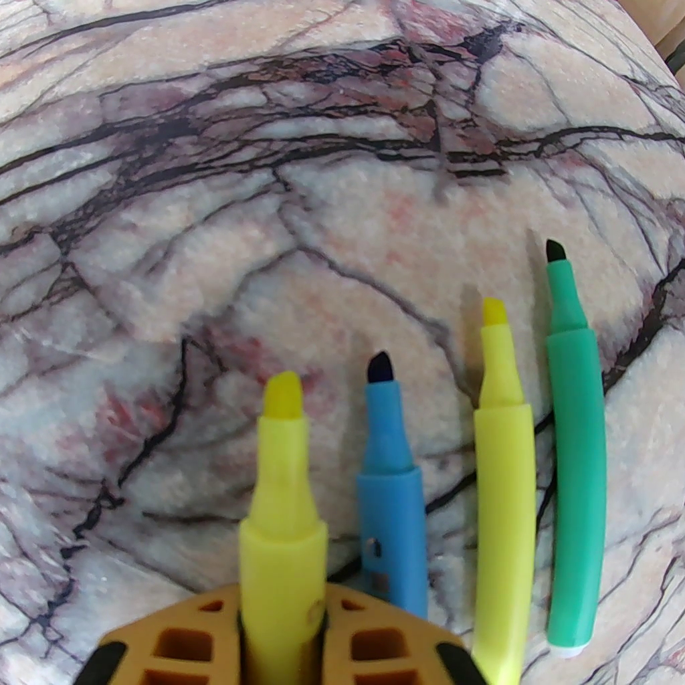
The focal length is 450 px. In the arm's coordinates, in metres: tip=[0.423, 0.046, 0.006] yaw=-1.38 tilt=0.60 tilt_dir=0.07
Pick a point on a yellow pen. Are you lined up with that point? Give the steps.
Yellow pen: pixel (503, 417)
Spot straight below the gripper: (293, 569)
Error right in the picture ≈ 0.048 m
Error up in the picture ≈ 0.032 m
Picture right, in the arm's axes = (cos(yaw), sin(yaw)) = (cos(-1.38), sin(-1.38)) = (0.190, -0.982)
Picture up, in the arm's axes = (-sin(yaw), cos(yaw)) = (0.982, 0.190)
Move = error right × picture right + error up × picture up = 0.048 × (0.190, -0.982) + 0.032 × (0.982, 0.190) = (0.041, -0.041) m
Target = tip + move = (0.423, 0.046) + (0.041, -0.041) = (0.464, 0.005) m
Length of the move = √(0.041² + (-0.041)²) = 0.058 m
Lined up (within 0.02 m)? 0.058 ≥ 0.02, so no
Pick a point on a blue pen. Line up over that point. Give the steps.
Blue pen: pixel (393, 540)
Spot straight below the gripper: (293, 569)
Error right in the picture ≈ 0.021 m
Error up in the picture ≈ 0.007 m
Picture right, in the arm's axes = (cos(yaw), sin(yaw)) = (cos(-1.38), sin(-1.38)) = (0.190, -0.982)
Picture up, in the arm's axes = (-sin(yaw), cos(yaw)) = (0.982, 0.190)
Move = error right × picture right + error up × picture up = 0.021 × (0.190, -0.982) + 0.007 × (0.982, 0.190) = (0.011, -0.019) m
Target = tip + move = (0.423, 0.046) + (0.011, -0.019) = (0.434, 0.027) m
Length of the move = √(0.011² + (-0.019)²) = 0.022 m
Already lined up (within 0.02 m)? 0.022 ≥ 0.02, so no
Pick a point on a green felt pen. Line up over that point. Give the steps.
Green felt pen: pixel (571, 343)
Spot straight below the gripper: (293, 569)
Error right in the picture ≈ 0.073 m
Error up in the picture ≈ 0.049 m
Picture right, in the arm's axes = (cos(yaw), sin(yaw)) = (cos(-1.38), sin(-1.38)) = (0.190, -0.982)
Picture up, in the arm's axes = (-sin(yaw), cos(yaw)) = (0.982, 0.190)
Move = error right × picture right + error up × picture up = 0.073 × (0.190, -0.982) + 0.049 × (0.982, 0.190) = (0.062, -0.062) m
Target = tip + move = (0.423, 0.046) + (0.062, -0.062) = (0.485, -0.016) m
Length of the move = √(0.062² + (-0.062)²) = 0.088 m
Already lined up (within 0.02 m)? 0.088 ≥ 0.02, so no
